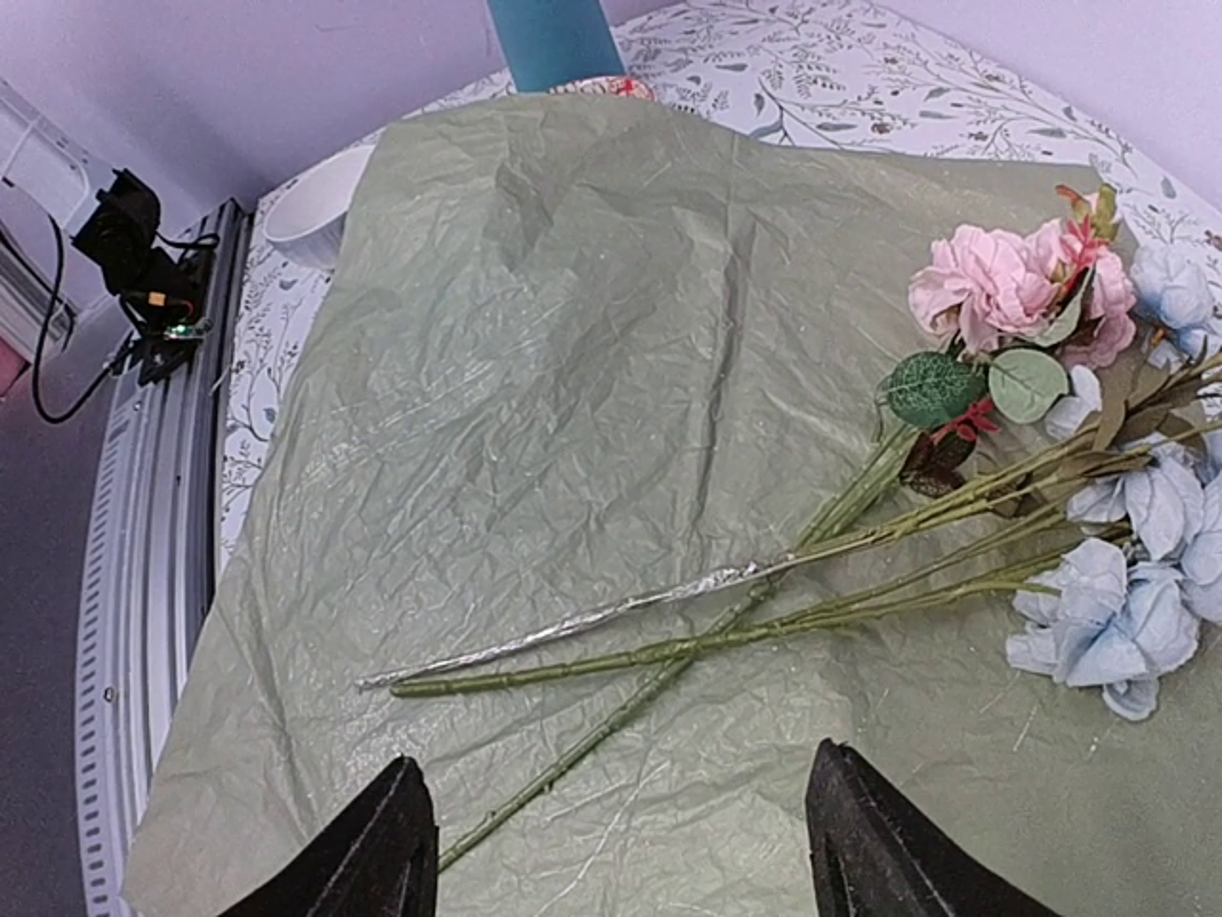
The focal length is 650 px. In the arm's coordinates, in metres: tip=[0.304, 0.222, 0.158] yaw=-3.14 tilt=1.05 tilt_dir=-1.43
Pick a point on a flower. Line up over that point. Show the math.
Flower: pixel (1117, 629)
Going straight down, the gripper lands at: (716, 816)
Offset right in the picture ≈ 0.152 m
Offset up in the picture ≈ 0.036 m
Picture right, in the arm's axes = (cos(yaw), sin(yaw)) = (cos(-3.14), sin(-3.14)) = (-1.000, -0.002)
Picture up, in the arm's axes = (-sin(yaw), cos(yaw)) = (0.002, -1.000)
Move = offset right × picture right + offset up × picture up = 0.152 × (-1.000, -0.002) + 0.036 × (0.002, -1.000) = (-0.152, -0.036) m
Goal = tip + move = (0.304, 0.222) + (-0.152, -0.036) = (0.152, 0.186) m
Distance to move = √((-0.152)² + (-0.036)²) = 0.156 m
Lined up before moving (within 0.02 m)? 0.156 ≥ 0.02, so no
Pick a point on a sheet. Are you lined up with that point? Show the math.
Sheet: pixel (613, 323)
Going straight down, the gripper lands at: (716, 816)
Offset right in the picture ≈ -0.030 m
Offset up in the picture ≈ 0.234 m
Picture right, in the arm's axes = (cos(yaw), sin(yaw)) = (cos(-3.14), sin(-3.14)) = (-1.000, -0.002)
Picture up, in the arm's axes = (-sin(yaw), cos(yaw)) = (0.002, -1.000)
Move = offset right × picture right + offset up × picture up = -0.030 × (-1.000, -0.002) + 0.234 × (0.002, -1.000) = (0.030, -0.234) m
Goal = tip + move = (0.304, 0.222) + (0.030, -0.234) = (0.334, -0.012) m
Distance to move = √(0.030² + (-0.234)²) = 0.236 m
Lined up (within 0.02 m)? 0.236 ≥ 0.02, so no
